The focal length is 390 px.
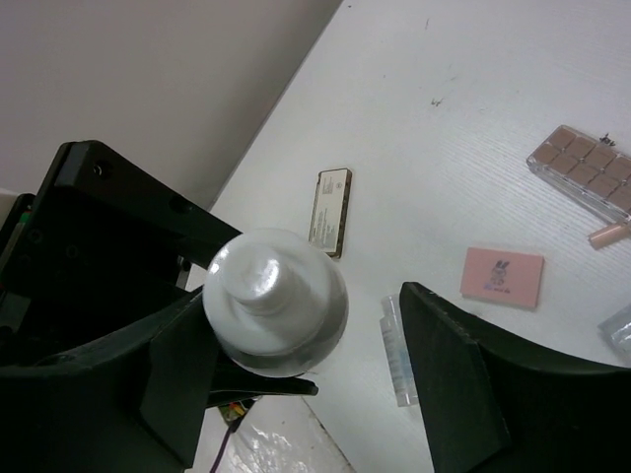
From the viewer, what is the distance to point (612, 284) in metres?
0.344

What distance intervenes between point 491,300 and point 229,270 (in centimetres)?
36.0

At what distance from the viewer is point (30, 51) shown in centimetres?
51.3

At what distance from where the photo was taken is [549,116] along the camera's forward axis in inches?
16.29

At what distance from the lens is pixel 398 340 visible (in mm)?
411

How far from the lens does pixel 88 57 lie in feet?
1.819

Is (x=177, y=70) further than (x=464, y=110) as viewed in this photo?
Yes

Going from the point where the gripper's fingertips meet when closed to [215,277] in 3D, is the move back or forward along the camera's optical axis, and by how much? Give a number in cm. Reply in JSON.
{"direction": "back", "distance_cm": 3.6}

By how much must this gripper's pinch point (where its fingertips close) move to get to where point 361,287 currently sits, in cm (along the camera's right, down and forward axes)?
(6.3, 4.6, 34.9)

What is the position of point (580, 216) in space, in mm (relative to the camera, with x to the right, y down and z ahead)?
(260, -18, 373)

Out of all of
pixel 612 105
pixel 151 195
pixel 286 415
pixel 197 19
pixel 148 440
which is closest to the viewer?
pixel 148 440

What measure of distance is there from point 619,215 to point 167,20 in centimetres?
63.2

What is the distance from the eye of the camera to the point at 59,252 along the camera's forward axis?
14.4 centimetres

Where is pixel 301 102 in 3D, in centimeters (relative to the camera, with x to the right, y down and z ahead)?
(-1.8, -22.5, 66.1)

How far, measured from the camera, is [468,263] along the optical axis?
0.417 meters

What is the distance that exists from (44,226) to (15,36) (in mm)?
522

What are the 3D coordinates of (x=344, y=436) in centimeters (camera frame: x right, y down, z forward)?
(3.9, 23.9, 45.8)

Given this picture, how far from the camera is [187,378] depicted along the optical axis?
0.360 ft

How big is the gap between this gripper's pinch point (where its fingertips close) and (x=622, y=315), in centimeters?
32.4

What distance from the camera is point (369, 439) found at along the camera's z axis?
0.440 meters

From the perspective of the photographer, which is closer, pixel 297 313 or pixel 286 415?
pixel 297 313

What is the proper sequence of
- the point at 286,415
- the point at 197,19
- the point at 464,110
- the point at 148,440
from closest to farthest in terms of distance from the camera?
the point at 148,440 → the point at 464,110 → the point at 286,415 → the point at 197,19

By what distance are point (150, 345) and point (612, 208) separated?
0.401m

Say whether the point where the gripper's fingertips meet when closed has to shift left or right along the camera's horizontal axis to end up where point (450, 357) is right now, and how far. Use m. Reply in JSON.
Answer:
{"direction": "right", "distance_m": 0.034}

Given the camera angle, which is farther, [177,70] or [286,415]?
[177,70]

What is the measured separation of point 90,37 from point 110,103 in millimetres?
95
